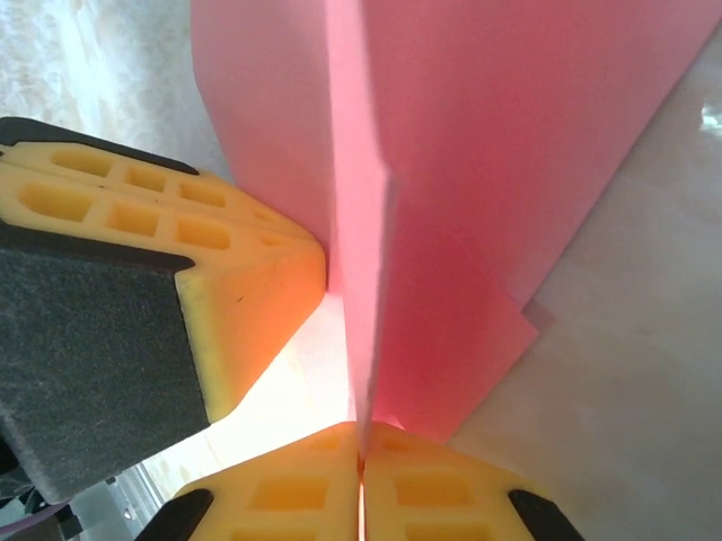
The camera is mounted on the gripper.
[INFO] camera range to the spot at pixel (317, 457): 2.9 in.
[INFO] the spot at pixel (596, 402)–the spot at pixel (564, 506) distance: 0.9 in.
[INFO] depth at the spot at pixel (229, 246): 3.1 in.
